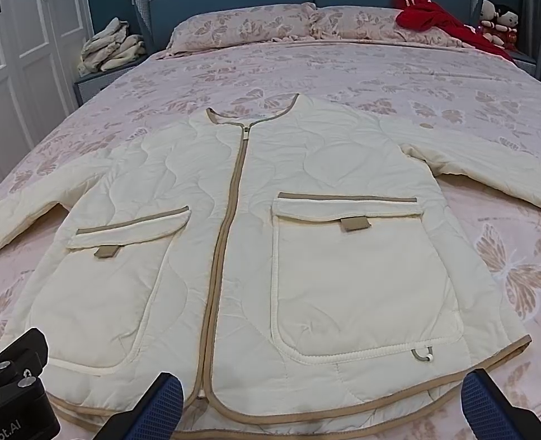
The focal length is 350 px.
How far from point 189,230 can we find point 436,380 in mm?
286

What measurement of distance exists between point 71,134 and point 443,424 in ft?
3.272

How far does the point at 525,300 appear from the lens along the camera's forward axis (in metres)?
0.265

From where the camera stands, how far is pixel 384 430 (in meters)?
0.207

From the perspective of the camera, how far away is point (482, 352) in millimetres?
218

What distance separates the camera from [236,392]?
22.1 cm

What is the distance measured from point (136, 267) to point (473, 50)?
165.1cm

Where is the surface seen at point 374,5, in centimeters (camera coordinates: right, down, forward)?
(49.0, -118.6, 155.7)

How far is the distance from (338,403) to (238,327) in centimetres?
9.8

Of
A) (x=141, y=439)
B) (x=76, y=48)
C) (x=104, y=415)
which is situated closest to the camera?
(x=141, y=439)

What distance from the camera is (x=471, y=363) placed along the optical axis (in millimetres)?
216

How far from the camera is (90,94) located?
179.8 cm

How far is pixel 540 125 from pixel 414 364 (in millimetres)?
756

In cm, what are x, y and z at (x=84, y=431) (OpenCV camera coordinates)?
(-16.9, 16.8, 22.6)

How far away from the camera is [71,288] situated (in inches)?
12.63

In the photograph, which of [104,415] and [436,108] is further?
[436,108]

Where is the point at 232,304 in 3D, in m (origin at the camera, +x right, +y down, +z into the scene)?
(-0.033, 0.070, 0.284)

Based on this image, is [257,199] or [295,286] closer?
[295,286]

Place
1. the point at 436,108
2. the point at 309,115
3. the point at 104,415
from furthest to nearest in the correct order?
the point at 436,108 → the point at 309,115 → the point at 104,415

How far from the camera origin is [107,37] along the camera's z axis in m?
1.678

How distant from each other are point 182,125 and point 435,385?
587 mm

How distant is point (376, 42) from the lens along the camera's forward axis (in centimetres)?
132.6
